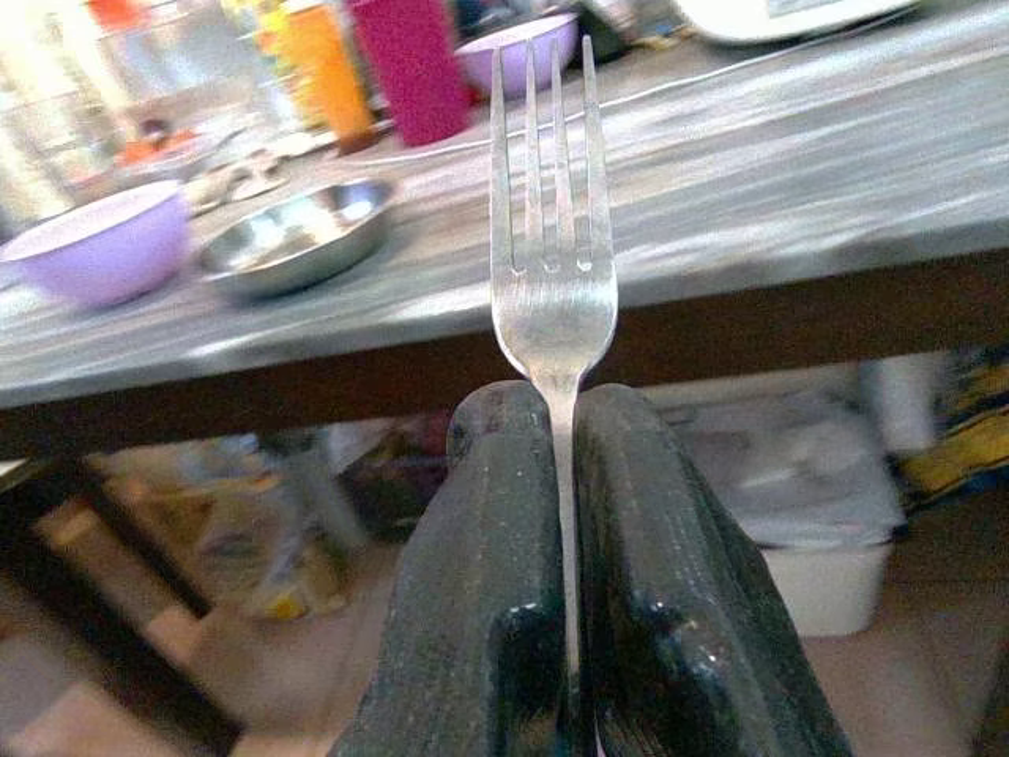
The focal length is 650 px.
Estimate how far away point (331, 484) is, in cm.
109.5
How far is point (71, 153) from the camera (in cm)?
74.8
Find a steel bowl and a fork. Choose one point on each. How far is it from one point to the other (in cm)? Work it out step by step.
Steel bowl: pixel (257, 251), depth ≈ 50.2 cm
Fork: pixel (552, 290), depth ≈ 11.8 cm
Gap across the image ≈ 21.7 cm
Depth gap = 50.2 − 11.8 = 38.4 cm
Straight-line distance = √(gap across the image² + depth gap²) = √(21.7² + 38.4²) = 44.1 cm
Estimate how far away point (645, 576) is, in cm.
5.8
